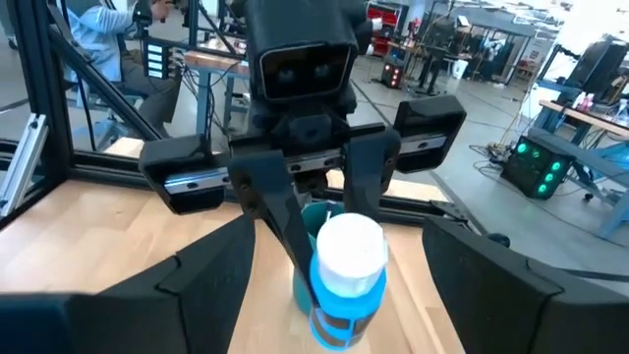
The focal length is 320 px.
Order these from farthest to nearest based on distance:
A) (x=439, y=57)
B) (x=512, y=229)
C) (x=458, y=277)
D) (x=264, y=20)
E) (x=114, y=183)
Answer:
1. (x=439, y=57)
2. (x=512, y=229)
3. (x=114, y=183)
4. (x=264, y=20)
5. (x=458, y=277)

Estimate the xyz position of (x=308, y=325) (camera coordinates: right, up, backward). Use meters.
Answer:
(-0.006, -0.177, -0.373)

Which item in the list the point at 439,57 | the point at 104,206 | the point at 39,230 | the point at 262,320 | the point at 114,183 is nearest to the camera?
the point at 262,320

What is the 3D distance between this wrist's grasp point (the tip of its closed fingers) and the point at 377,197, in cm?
6.0

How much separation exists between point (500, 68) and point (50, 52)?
609.9 centimetres

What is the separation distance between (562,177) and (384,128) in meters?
3.67

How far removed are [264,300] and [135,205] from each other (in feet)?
0.89

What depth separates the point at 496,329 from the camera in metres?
0.07

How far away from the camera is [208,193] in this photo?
20.4 cm

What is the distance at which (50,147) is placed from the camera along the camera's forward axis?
19.31 inches

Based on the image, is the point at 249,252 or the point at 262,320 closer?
the point at 249,252

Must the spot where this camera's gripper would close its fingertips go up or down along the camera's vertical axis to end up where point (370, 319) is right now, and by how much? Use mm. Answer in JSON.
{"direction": "down", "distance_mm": 46}

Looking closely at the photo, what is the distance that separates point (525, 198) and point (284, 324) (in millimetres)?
3406

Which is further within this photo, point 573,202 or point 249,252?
point 573,202

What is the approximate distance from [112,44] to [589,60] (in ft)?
13.91

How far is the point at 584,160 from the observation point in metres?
2.84

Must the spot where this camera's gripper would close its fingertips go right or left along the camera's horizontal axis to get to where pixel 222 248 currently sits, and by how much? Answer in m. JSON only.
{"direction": "left", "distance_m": 0.033}

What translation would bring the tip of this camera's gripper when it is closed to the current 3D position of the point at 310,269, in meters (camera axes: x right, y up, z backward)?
(-0.012, -0.027, -0.043)

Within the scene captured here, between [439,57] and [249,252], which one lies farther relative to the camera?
[439,57]

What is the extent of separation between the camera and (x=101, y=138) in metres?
2.12

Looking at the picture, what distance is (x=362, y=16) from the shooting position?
5.87 inches

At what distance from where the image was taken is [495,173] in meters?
3.49

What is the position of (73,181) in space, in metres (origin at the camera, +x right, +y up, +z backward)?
(-0.397, -0.011, -0.525)

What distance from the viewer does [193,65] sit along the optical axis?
64.89 inches

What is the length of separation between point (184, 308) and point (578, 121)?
4270mm

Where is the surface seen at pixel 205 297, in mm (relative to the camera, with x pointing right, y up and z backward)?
(-23, -27, -69)

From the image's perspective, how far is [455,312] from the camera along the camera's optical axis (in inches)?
3.44
